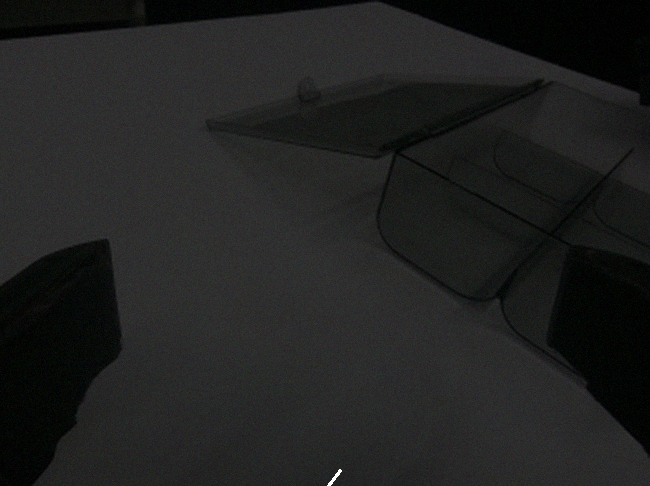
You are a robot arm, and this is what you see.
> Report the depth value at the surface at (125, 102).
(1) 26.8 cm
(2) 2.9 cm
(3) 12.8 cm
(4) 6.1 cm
1
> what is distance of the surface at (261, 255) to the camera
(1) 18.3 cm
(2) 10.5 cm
1
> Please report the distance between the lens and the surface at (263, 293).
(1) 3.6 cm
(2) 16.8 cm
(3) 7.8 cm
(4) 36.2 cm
2
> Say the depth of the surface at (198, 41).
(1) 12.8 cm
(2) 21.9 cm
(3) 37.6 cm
3
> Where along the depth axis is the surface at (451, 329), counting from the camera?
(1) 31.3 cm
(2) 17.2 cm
2
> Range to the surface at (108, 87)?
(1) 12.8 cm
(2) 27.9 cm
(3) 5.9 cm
2
